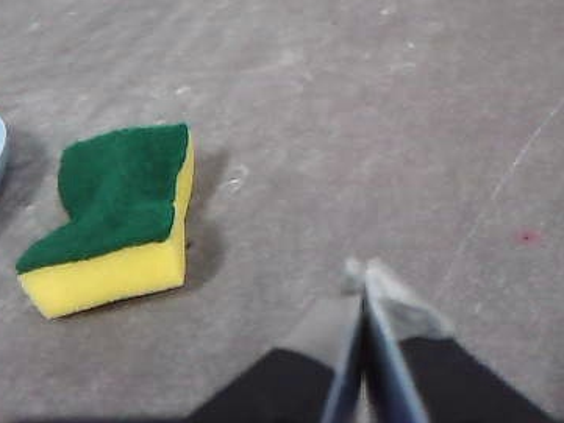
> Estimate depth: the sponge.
I'd say 322 mm.
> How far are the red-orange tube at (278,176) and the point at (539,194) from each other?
I can't see the red-orange tube here.
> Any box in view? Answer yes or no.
No
